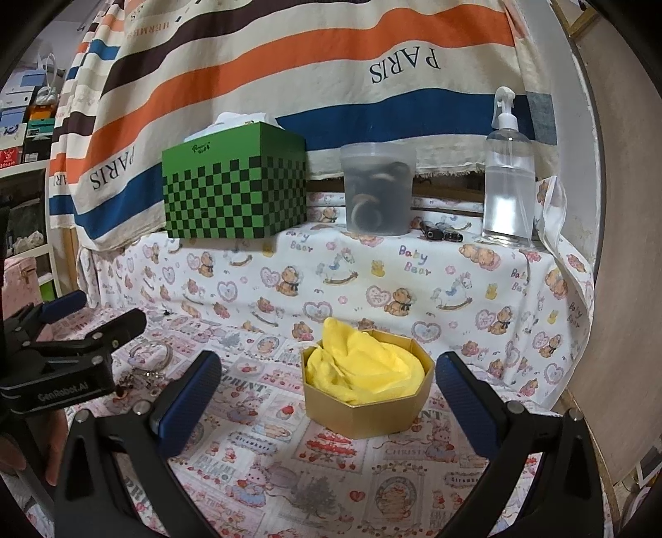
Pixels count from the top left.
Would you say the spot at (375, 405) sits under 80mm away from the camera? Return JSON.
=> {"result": false}
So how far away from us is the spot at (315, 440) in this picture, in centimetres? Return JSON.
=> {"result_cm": 17.5}
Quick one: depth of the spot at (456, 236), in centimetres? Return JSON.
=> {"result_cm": 25.1}
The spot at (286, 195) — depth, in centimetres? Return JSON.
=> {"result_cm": 30.5}
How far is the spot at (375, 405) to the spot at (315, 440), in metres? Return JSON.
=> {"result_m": 0.060}
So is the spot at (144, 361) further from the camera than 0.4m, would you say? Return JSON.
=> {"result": false}
